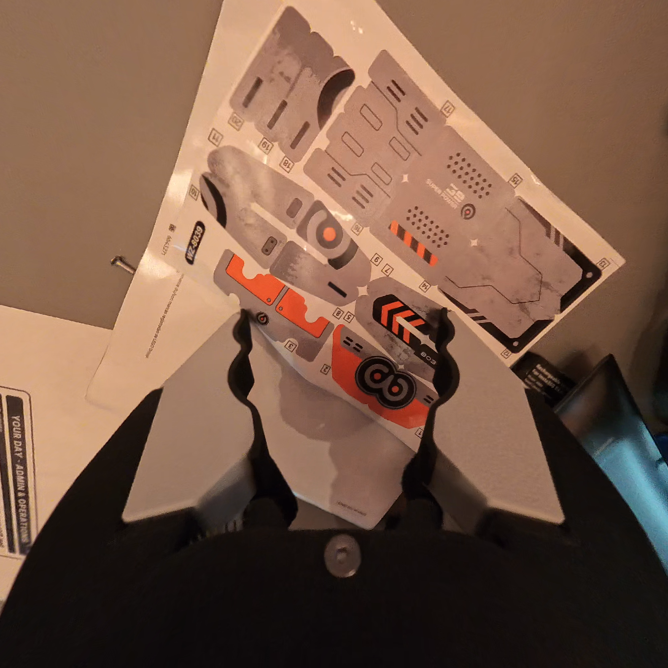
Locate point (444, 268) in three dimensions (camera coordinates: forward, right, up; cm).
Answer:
(14.1, 5.1, 3.0)

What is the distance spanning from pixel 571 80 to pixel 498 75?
29 mm

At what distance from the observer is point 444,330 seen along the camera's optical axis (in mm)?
122

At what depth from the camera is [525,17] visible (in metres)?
0.116

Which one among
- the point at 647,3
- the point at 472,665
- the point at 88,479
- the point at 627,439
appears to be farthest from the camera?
the point at 627,439

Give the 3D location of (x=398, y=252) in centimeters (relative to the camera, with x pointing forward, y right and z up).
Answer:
(14.0, 3.0, 3.7)

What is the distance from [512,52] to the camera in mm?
119

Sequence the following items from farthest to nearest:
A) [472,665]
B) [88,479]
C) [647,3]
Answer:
[647,3] → [88,479] → [472,665]

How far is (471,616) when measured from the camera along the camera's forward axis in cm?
4.1

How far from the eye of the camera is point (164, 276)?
0.484 feet

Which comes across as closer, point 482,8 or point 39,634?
point 39,634

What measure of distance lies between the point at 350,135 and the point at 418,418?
5.41 inches

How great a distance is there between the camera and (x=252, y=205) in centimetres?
13.7

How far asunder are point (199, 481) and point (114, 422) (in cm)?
14.3

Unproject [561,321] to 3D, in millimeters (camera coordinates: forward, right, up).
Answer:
(146, 112, 6)

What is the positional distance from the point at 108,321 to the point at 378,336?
0.133 m

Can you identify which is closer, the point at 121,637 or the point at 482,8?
the point at 121,637

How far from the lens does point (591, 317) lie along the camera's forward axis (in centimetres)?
14.5

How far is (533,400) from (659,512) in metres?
0.165

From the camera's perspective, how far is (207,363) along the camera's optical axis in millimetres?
99

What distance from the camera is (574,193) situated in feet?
0.430

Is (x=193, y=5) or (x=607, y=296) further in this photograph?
(x=607, y=296)

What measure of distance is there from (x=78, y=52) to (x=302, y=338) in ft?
0.464
